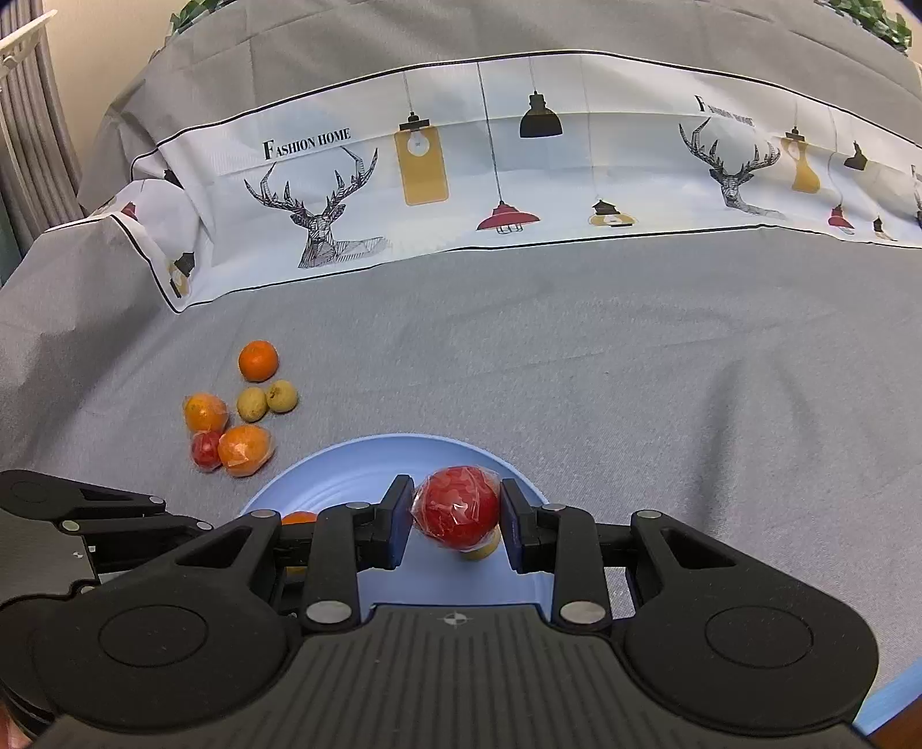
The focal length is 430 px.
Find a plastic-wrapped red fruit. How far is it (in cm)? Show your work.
Position in the image: (457, 506)
Edges: (455, 466), (455, 551)
Apparent size = 551 - 466 = 85 px
Physical size ≈ 2.8 cm
Depth = focal length · physical size / apparent size = 430 · 2.8 / 85 = 14.2 cm
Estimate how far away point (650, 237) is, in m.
0.466
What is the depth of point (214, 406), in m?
0.306
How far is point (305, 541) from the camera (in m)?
0.086
